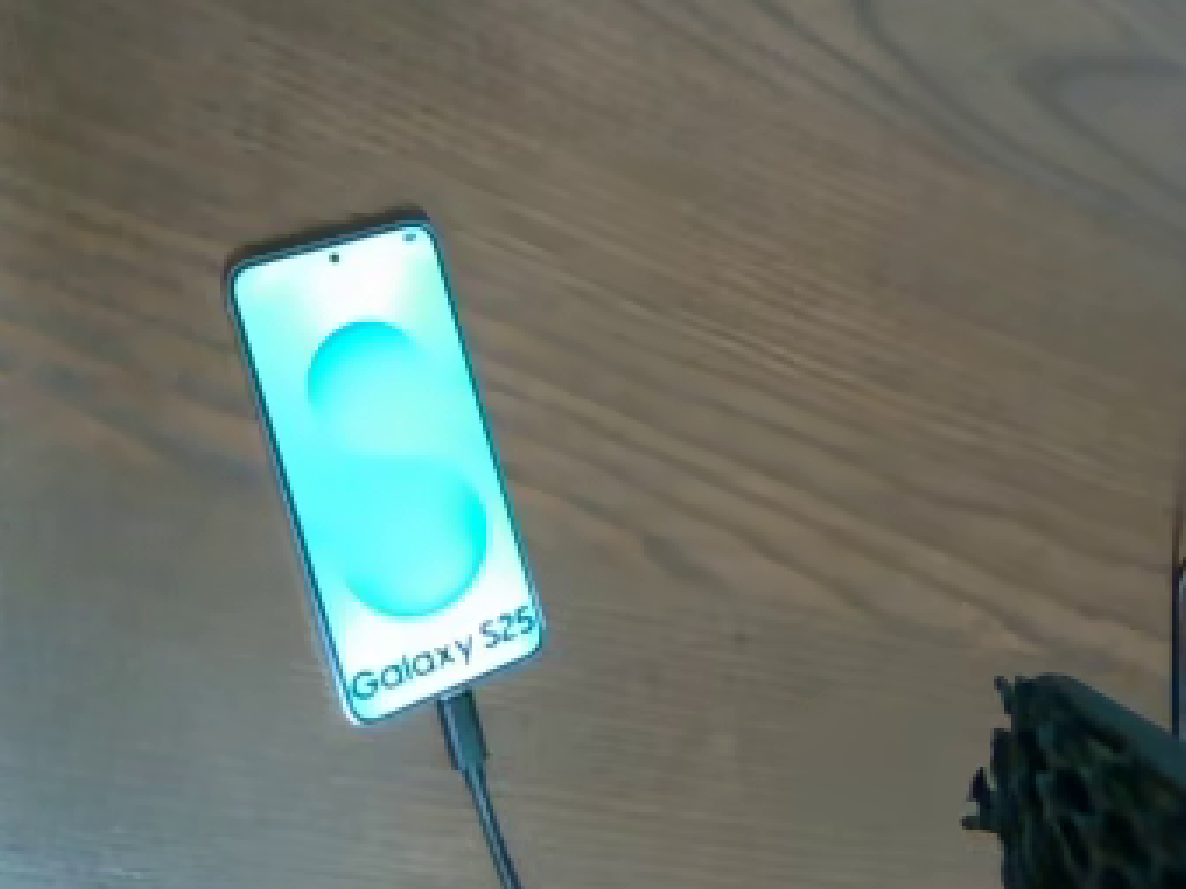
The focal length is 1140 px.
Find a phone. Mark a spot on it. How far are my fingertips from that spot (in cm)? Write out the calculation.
Where the fingertips would meet: pixel (456, 740), depth ≈ 9.5 cm
Phone: pixel (344, 316), depth ≈ 35.3 cm
Forward = object depth - fingertip depth = 35.3 - 9.5 = 25.8 cm
Right of the fingertips ≈ -3.7 cm
Down from the fingertips ≈ -4.0 cm
Total distance = √(forward² + right² + down²) = √(25.8² + (-3.7)² + (-4.0)²) = 26.4 cm
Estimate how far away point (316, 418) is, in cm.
34.8
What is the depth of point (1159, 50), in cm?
53.9
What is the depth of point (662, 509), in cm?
40.5
